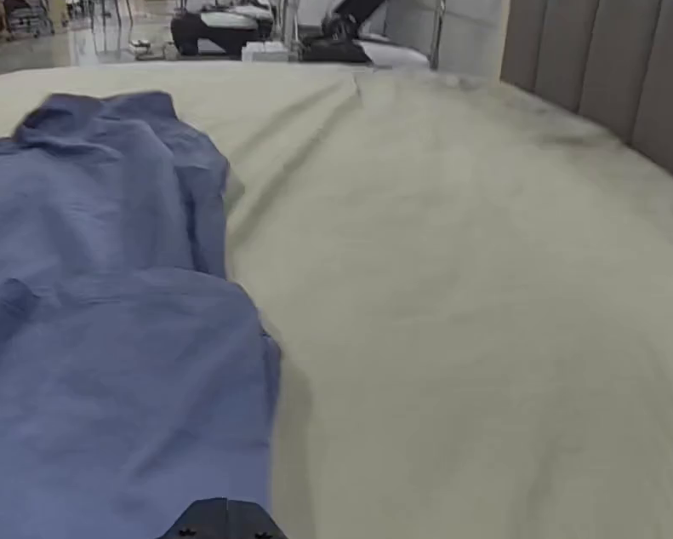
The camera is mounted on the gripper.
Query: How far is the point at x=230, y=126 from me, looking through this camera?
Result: Maybe 54.3 centimetres.
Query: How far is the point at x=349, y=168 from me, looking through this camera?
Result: Maybe 46.8 centimetres.
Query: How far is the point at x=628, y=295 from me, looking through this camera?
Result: Maybe 34.7 centimetres.
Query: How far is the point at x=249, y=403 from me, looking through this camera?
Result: Maybe 19.1 centimetres.
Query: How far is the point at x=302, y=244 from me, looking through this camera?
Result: Maybe 32.9 centimetres.
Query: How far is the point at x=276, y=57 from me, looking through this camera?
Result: Maybe 330.1 centimetres.
